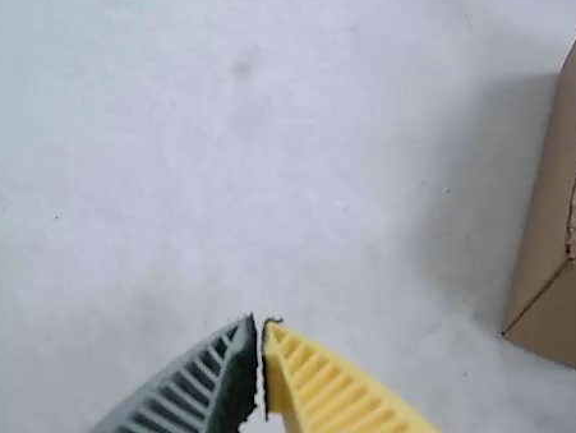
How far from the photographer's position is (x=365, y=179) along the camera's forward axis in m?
0.23

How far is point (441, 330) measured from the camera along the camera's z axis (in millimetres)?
196

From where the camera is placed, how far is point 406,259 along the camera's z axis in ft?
0.70

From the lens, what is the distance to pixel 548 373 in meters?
0.19

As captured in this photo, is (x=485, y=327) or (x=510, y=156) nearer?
(x=485, y=327)

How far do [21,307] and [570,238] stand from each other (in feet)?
0.56

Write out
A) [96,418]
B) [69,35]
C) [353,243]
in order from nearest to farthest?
[96,418], [353,243], [69,35]

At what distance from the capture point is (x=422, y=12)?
0.991ft

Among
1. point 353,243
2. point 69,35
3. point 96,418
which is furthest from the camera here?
point 69,35

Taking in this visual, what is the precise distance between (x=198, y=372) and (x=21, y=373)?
95mm

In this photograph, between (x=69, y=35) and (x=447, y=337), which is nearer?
(x=447, y=337)

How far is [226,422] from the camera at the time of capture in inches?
4.13

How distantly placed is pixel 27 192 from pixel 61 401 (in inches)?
3.29

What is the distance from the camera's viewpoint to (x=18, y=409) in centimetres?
17.4

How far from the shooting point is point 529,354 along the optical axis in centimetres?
19.3

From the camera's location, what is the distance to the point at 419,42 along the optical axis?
0.29m

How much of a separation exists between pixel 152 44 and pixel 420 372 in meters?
0.19

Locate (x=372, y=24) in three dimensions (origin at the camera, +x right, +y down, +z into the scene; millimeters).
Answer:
(43, -97, 293)

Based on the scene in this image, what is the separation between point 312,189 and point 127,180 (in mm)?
72

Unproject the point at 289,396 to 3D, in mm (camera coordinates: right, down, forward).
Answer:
(0, 35, 111)

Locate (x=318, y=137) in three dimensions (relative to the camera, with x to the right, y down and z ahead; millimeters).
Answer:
(13, -34, 246)

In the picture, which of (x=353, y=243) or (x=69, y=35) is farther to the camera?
(x=69, y=35)

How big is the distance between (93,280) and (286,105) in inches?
4.41
